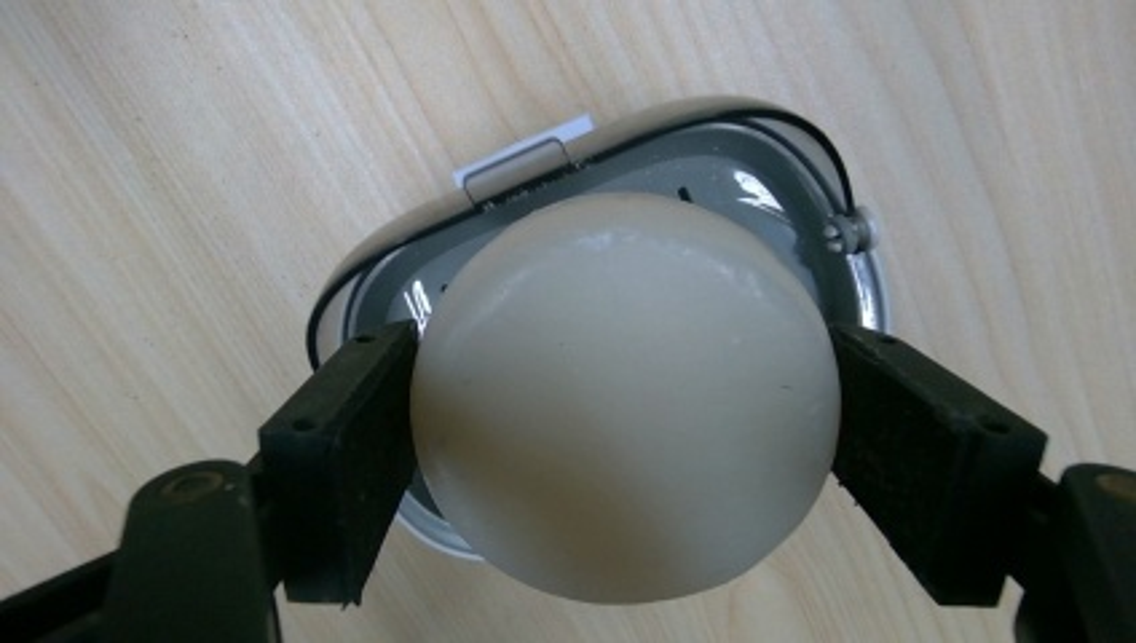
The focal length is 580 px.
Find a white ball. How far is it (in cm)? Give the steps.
Position in the image: (625, 395)
Edges: (413, 397), (837, 397)
Span in the image = 837 - 413 = 424 px
True span ~ 6.0 cm
Depth = focal length * true span / span in the image = 580 * 6.0 / 424 = 8.2 cm
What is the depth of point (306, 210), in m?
0.177
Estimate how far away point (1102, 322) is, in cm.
18.3
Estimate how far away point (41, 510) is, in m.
0.204
